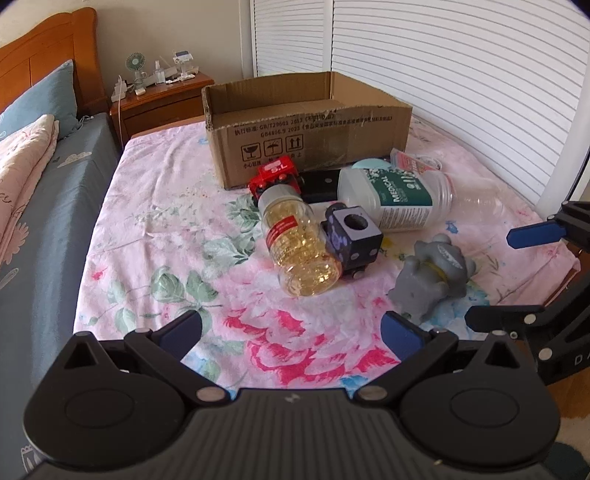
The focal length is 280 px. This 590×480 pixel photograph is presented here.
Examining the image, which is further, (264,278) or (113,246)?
(113,246)

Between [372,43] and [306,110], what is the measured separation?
0.401 meters

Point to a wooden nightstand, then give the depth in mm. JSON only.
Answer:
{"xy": [163, 96], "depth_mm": 928}

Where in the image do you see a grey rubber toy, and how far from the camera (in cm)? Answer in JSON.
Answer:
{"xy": [431, 276], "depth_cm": 16.9}

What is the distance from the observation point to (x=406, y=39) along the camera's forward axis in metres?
0.488

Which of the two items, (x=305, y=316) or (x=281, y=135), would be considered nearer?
(x=305, y=316)

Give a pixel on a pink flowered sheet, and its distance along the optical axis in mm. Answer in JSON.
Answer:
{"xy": [166, 229], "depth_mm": 260}

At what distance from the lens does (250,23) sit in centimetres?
114.2

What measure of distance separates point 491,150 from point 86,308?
704 mm

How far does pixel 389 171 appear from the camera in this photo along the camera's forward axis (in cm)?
24.9

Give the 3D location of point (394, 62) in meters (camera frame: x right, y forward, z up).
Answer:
(0.261, 0.561, 0.480)

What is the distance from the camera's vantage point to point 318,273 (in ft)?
0.653

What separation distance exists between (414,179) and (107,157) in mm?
985

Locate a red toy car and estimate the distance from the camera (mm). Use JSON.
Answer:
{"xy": [275, 174], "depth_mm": 265}

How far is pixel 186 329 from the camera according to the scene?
11.7 cm

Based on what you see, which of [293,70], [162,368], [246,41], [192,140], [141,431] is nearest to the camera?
[141,431]

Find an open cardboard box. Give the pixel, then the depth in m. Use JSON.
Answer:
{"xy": [310, 129], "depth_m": 0.277}

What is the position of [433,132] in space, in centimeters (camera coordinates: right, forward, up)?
(25.2, 41.9, 20.8)

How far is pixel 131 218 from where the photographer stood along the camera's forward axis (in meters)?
0.272

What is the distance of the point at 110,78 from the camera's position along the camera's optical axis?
0.972 m

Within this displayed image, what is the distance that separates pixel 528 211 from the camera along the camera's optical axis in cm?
27.8

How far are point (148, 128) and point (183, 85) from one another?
9.26 inches
